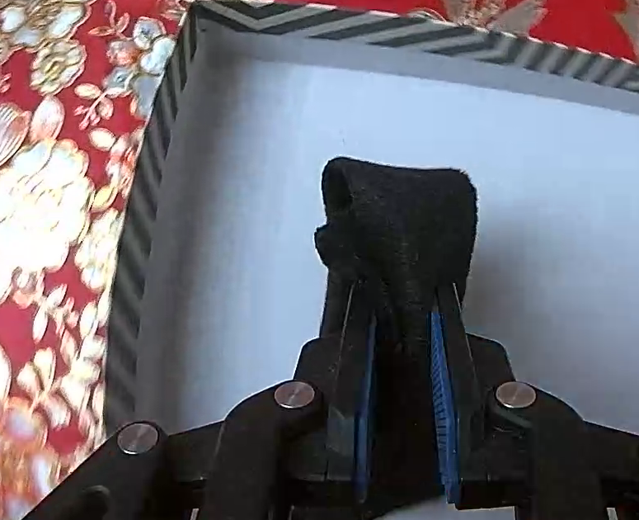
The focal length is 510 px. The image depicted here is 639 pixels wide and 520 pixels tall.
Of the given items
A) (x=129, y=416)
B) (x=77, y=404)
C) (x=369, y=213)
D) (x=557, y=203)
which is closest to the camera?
(x=369, y=213)

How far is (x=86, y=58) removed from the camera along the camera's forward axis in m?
0.195

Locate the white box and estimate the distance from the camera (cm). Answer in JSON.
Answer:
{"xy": [571, 167], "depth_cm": 19.5}

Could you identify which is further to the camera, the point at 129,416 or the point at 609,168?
the point at 609,168

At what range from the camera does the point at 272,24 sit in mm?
172

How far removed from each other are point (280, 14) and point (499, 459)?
0.517 feet

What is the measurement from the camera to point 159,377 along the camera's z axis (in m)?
0.164

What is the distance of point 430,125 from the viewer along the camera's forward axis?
0.194 m

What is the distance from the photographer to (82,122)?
0.190 m

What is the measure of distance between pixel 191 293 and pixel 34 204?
0.256ft

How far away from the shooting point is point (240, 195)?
18.5cm

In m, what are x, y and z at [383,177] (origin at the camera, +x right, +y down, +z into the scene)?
(0.016, -0.021, 0.126)

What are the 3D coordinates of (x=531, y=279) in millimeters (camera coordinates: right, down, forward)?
(82, 9, 186)

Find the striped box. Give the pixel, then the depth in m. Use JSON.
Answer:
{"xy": [143, 217], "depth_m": 0.155}

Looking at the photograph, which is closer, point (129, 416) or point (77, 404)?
point (129, 416)

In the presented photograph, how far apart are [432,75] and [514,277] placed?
0.289ft

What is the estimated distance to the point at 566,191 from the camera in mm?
193

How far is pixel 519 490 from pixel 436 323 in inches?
1.64

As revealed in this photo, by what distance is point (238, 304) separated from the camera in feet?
0.585
